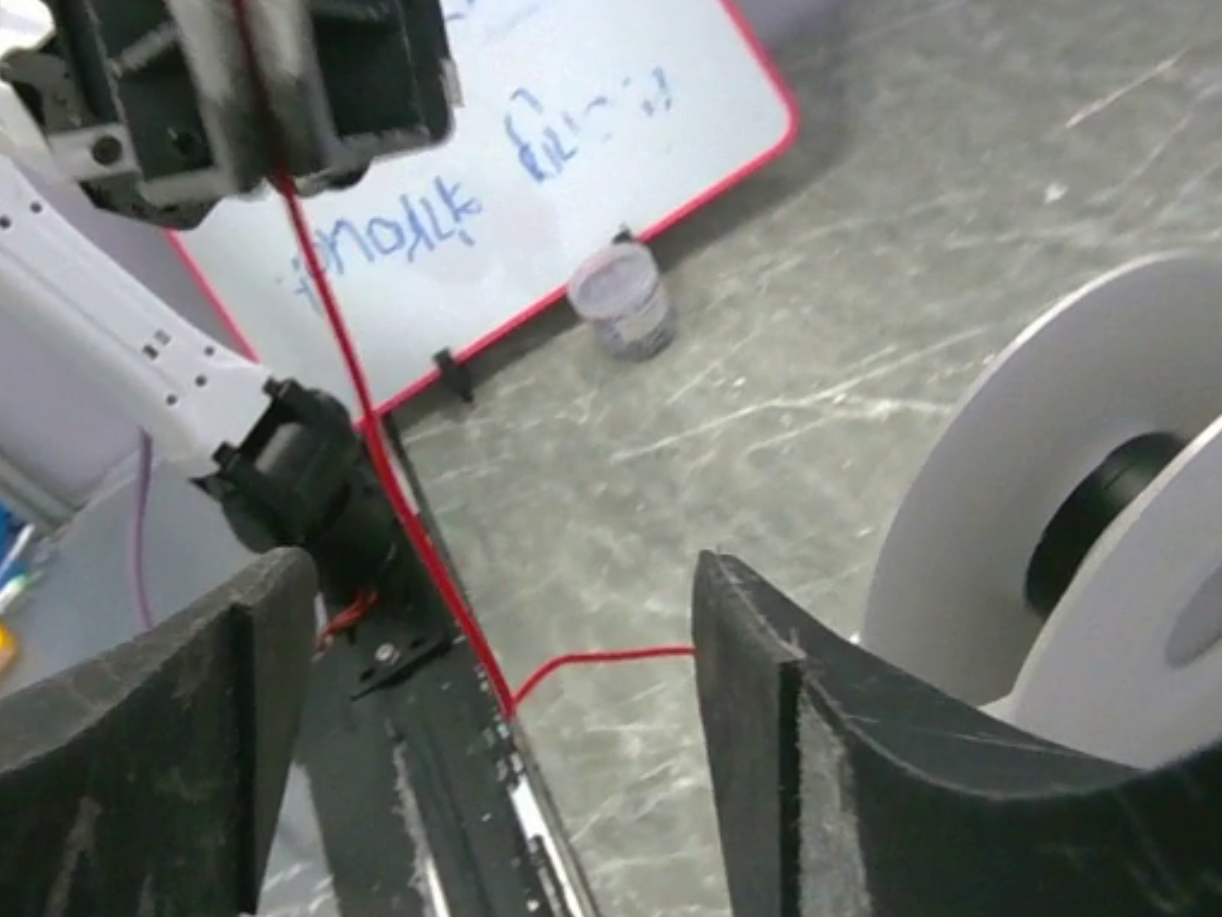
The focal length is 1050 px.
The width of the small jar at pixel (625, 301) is 0.077 m.
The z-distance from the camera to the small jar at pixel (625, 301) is 0.671 m.
